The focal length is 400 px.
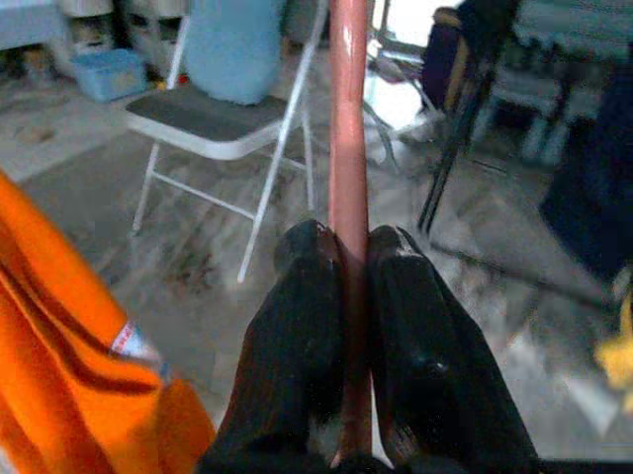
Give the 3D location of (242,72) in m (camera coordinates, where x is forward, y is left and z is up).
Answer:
(0.960, 0.184, 0.389)

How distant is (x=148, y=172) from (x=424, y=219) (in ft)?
2.646

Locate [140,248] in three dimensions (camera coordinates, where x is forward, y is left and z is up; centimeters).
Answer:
(112.5, 50.4, -4.2)

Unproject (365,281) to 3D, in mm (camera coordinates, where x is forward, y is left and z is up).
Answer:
(83, -10, -10)

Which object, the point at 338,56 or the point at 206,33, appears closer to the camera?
the point at 338,56

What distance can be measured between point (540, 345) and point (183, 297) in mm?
897

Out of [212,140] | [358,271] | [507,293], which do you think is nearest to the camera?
[358,271]

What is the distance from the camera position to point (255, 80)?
969 mm

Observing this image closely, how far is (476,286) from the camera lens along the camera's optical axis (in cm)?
112.2

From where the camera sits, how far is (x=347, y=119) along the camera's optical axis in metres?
0.094

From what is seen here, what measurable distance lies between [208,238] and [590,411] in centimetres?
103.9

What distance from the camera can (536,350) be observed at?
0.974m

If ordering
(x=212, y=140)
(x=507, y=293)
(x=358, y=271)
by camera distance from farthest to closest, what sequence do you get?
1. (x=507, y=293)
2. (x=212, y=140)
3. (x=358, y=271)

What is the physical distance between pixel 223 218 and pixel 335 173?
120.5 centimetres

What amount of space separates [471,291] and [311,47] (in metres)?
0.764

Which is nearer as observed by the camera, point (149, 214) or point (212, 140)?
point (212, 140)

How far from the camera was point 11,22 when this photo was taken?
0.466m

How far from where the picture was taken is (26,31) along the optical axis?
482 millimetres

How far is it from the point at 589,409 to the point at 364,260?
41.24 inches

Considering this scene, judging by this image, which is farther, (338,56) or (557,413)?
(557,413)

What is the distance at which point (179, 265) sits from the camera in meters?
1.090

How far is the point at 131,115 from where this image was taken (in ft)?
2.962

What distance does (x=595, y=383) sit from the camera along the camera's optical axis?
36.10 inches
